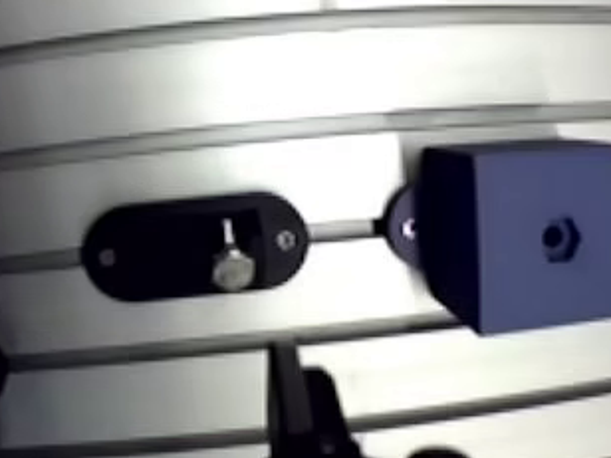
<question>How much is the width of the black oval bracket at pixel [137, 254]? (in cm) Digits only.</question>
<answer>4.2</answer>
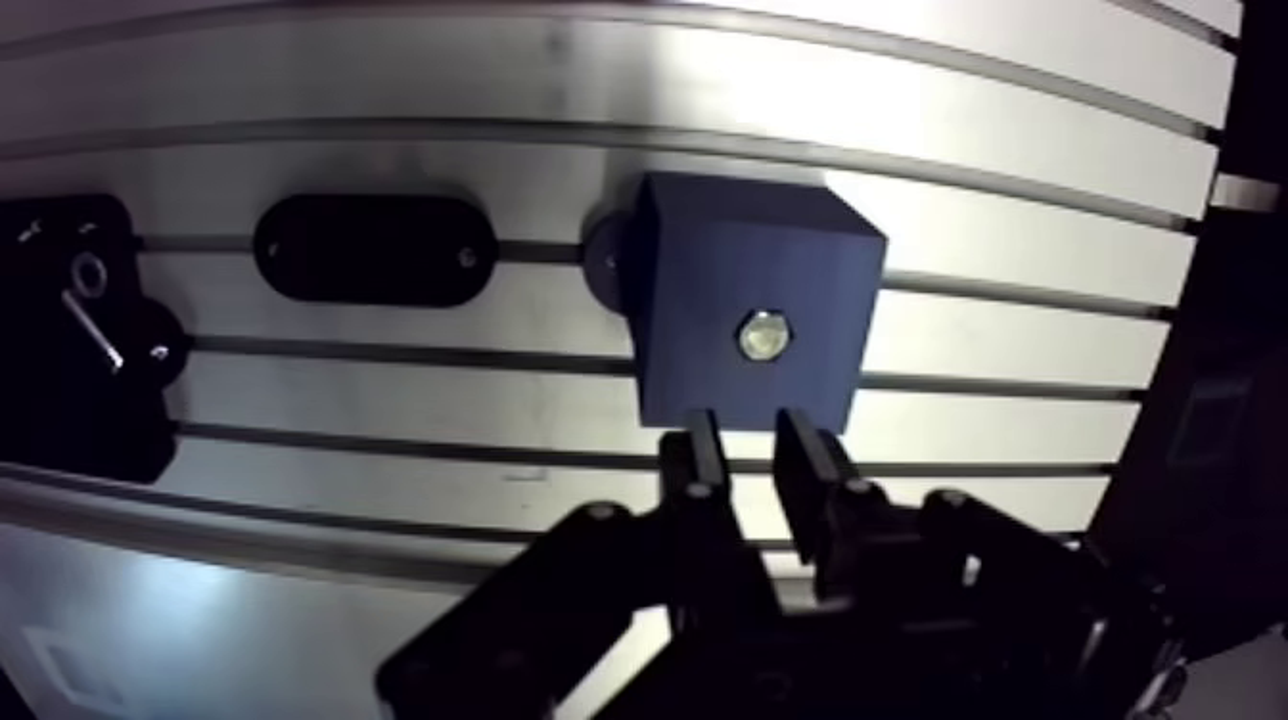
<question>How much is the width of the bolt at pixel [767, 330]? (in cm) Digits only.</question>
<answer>1.7</answer>
